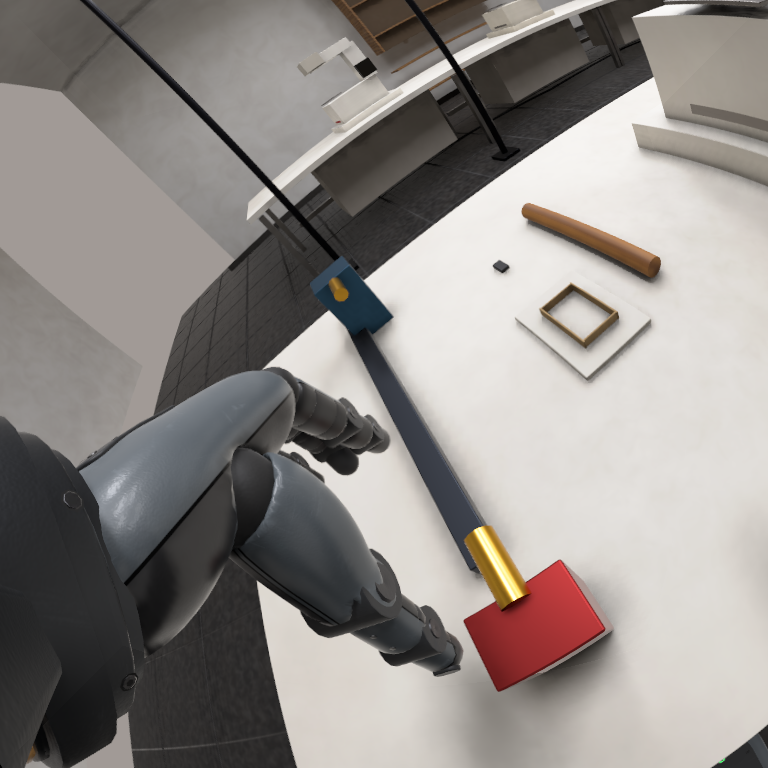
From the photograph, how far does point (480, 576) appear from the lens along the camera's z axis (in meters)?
0.362

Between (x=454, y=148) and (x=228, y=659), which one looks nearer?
(x=228, y=659)

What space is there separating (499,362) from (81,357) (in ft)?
21.042

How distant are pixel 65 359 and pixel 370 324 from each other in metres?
5.941

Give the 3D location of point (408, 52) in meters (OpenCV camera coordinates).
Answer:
(0.368, -4.978, 4.302)

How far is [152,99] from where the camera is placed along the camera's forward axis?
3640 mm

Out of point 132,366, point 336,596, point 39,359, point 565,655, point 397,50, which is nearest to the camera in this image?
point 336,596

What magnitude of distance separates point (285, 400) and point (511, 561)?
7.96 inches

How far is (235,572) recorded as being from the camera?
67.93 inches

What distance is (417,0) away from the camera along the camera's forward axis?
3.516 m

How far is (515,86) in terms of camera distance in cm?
279.7

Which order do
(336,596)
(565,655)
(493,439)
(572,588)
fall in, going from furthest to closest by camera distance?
(493,439) → (572,588) → (565,655) → (336,596)

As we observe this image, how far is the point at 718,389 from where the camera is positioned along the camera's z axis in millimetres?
305

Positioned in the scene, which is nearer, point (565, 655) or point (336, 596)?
point (336, 596)

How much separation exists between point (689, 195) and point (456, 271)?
458 mm

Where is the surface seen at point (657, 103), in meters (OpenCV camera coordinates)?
(0.704, -0.722, 0.629)

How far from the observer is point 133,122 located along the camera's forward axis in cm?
372.6

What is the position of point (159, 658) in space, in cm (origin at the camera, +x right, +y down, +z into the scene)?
(-136.5, 166.9, 165.2)

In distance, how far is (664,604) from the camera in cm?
23.8

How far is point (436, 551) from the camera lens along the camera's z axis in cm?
40.9

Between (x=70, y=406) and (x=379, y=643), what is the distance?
578.0 centimetres

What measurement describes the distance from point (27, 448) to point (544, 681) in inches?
15.63
